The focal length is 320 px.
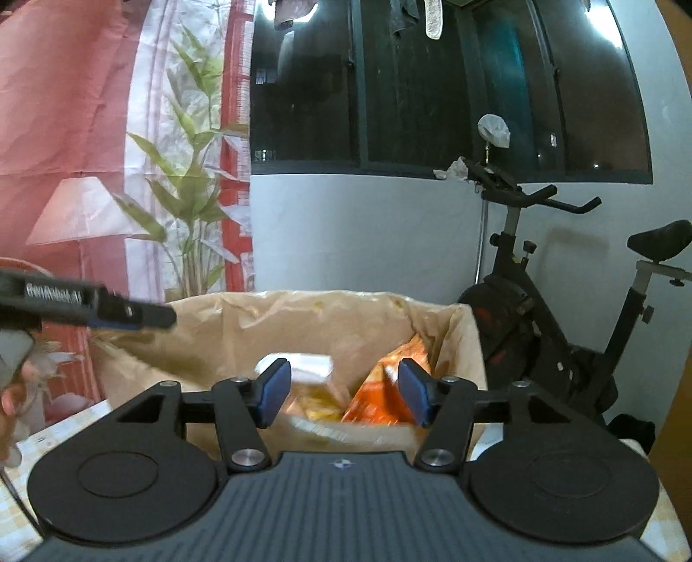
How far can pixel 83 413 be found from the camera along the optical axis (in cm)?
42.0

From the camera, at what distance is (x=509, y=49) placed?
131.9 cm

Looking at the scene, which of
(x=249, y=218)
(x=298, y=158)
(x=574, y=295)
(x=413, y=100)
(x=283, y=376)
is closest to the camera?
(x=283, y=376)

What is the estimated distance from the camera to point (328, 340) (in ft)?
1.14

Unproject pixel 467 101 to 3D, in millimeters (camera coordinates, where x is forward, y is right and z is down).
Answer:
(1544, 725, -1071)

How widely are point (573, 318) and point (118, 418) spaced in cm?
144.3

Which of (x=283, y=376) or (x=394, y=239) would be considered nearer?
(x=283, y=376)

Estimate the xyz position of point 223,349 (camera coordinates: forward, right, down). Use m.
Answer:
(0.355, -0.138, 0.074)

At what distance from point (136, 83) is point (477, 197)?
1.53m

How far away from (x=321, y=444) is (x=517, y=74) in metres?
2.02

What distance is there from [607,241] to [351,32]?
1485 millimetres

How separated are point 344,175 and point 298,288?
0.49 meters

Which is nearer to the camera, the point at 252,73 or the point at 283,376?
the point at 283,376

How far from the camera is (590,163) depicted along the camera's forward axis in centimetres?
101.2

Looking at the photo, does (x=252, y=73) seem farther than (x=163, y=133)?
Yes

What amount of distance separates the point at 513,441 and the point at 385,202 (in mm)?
1350

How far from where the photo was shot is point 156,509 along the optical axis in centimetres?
3.7

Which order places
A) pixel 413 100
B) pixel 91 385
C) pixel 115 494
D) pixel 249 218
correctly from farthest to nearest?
1. pixel 413 100
2. pixel 249 218
3. pixel 91 385
4. pixel 115 494

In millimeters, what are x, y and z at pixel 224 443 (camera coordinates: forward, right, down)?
(61, -25, 34)

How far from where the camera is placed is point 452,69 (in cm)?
149.6

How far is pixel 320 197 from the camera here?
122.4cm

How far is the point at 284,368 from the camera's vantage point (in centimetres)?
11.8

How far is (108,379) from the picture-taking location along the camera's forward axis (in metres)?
0.20
